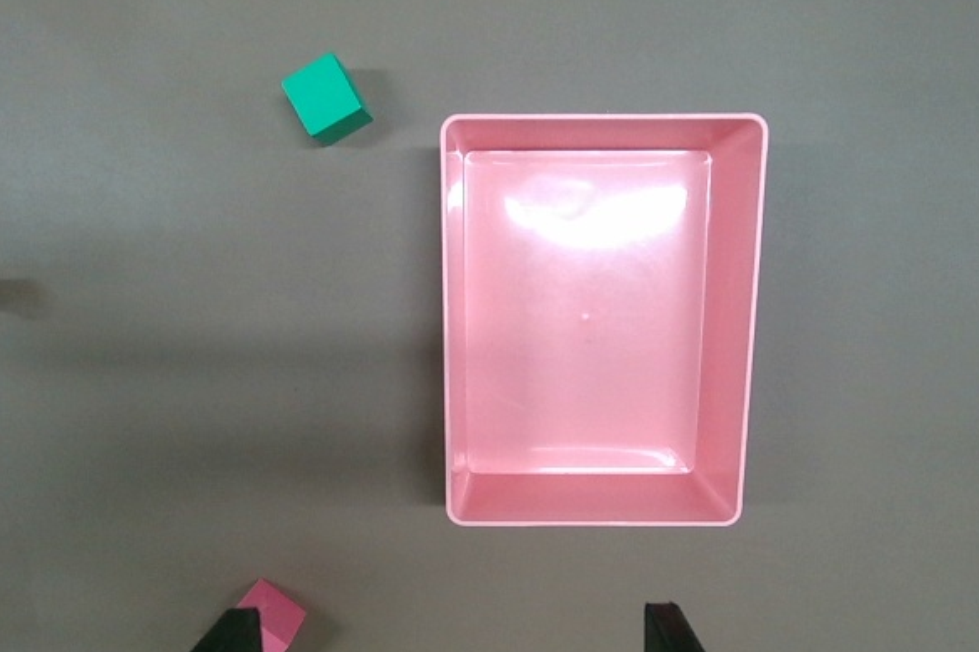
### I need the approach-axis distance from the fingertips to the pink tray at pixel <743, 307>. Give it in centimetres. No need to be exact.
36 centimetres

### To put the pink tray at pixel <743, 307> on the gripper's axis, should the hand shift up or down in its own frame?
up

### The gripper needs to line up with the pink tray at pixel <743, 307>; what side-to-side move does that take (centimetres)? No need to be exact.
right by 21 centimetres

